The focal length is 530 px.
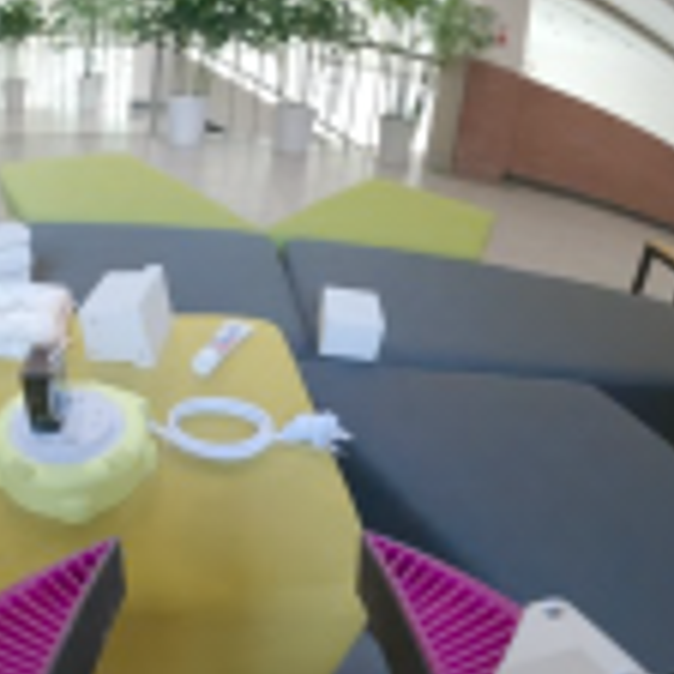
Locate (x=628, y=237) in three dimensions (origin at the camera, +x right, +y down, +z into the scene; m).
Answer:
(3.020, -0.976, 4.654)

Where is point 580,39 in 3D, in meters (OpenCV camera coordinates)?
(3.756, -4.159, 6.012)

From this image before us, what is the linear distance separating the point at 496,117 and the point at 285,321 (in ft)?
15.53

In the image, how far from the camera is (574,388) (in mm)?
810

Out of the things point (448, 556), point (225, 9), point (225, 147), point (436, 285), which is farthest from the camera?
point (225, 147)

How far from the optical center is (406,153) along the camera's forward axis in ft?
15.88

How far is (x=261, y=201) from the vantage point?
9.962 feet

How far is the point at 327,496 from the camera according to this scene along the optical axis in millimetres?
452

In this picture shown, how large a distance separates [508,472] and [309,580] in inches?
12.58

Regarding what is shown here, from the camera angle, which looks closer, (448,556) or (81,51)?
(448,556)

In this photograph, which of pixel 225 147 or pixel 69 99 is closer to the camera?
pixel 225 147

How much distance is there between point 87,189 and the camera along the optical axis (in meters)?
1.26

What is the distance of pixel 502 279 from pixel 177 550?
97.0 cm

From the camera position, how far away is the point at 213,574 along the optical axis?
0.35 m

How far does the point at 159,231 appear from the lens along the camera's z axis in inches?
40.78

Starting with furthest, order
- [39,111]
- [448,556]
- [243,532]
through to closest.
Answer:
1. [39,111]
2. [448,556]
3. [243,532]

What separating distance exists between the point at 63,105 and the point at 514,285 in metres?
5.98

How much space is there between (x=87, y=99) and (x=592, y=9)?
694.9 cm

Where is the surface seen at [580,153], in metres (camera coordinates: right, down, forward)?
(2.862, -2.024, 5.245)

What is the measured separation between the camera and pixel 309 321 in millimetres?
827

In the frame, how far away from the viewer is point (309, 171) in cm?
395.4

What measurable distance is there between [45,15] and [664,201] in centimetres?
800.0

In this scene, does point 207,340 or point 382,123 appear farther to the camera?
point 382,123
